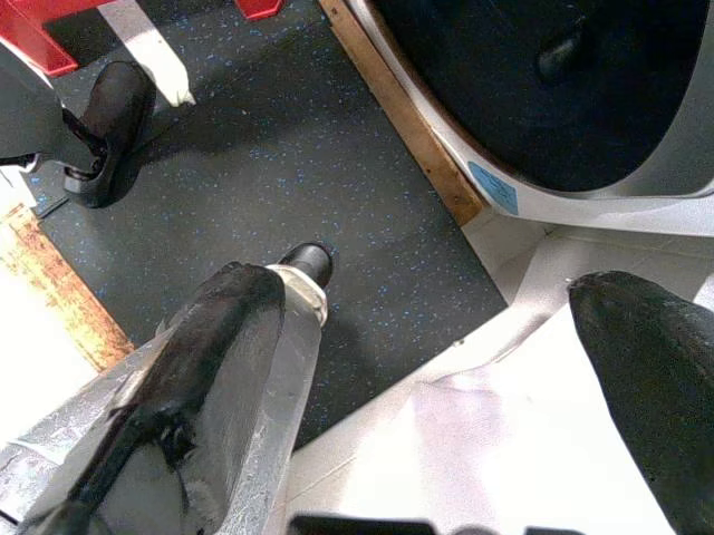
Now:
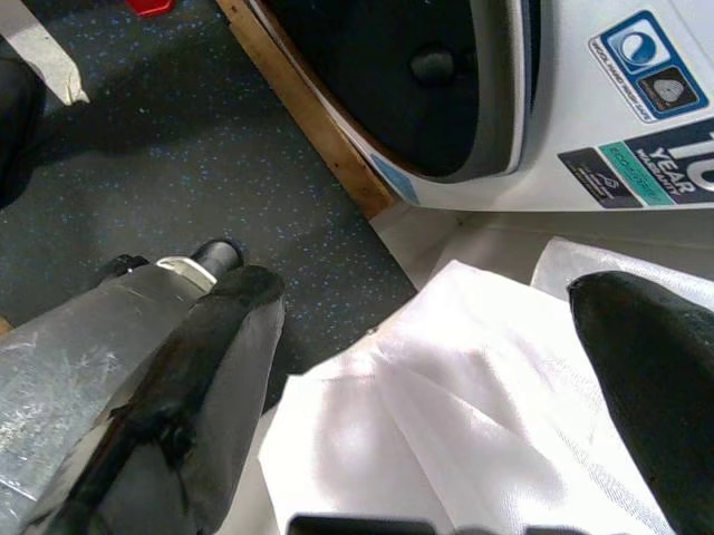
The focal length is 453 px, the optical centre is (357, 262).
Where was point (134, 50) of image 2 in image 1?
[240, 53]
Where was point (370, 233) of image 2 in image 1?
[463, 243]
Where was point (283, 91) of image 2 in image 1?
[380, 95]
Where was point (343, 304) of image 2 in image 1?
[430, 314]
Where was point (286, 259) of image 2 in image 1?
[376, 265]
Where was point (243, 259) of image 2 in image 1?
[333, 264]
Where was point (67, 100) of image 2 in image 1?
[174, 102]
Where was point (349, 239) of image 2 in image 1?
[441, 247]
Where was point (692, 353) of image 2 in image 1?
on the gripper
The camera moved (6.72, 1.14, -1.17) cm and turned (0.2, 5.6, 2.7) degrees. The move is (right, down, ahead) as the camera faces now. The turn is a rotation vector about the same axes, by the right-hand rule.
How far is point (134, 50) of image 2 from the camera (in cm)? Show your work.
Same point in image 1: (240, 53)
Lens distortion: small
With the camera's turn undone = (240, 53) rotated by (-0.2, -5.6, -2.7) degrees = (182, 55)
Parallax in x = 182 - 134 = 48 px
Pixels from centre = 182 - 357 = -175 px
Depth = (focal length · move right - pixels from centre · move ahead) / parallax = (453 · 6.72 - (-175) · (-1.17)) / 48 = (3044.16 - 204.75) / 48 = 2839.41 / 48 = 59.2 cm
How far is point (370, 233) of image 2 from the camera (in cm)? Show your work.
Same point in image 1: (463, 243)
Lens distortion: small
With the camera's turn undone = (463, 243) rotated by (-0.2, -5.6, -2.7) degrees = (416, 241)
Parallax in x = 416 - 370 = 46 px
Pixels from centre = 416 - 357 = 59 px
Depth = (focal length · move right - pixels from centre · move ahead) / parallax = (453 · 6.72 - 59 · (-1.17)) / 46 = (3044.16 - (-69.03)) / 46 = 3113.19 / 46 = 67.7 cm
